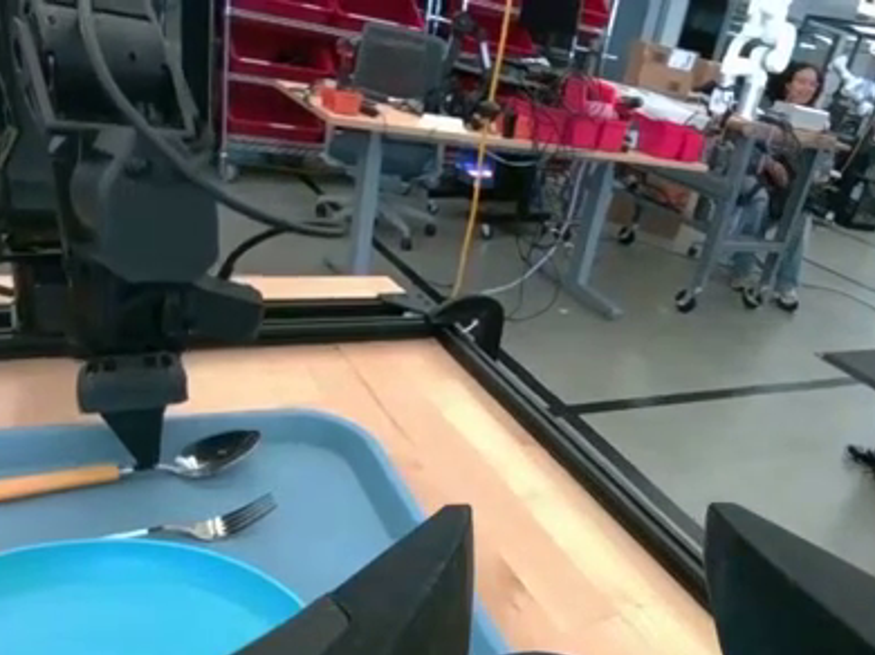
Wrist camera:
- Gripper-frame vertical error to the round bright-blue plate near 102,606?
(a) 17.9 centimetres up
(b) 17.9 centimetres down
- (b)
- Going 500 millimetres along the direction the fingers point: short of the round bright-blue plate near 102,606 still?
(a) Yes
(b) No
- (b)
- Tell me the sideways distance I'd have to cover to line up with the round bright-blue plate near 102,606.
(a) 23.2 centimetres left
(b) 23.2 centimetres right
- (a)
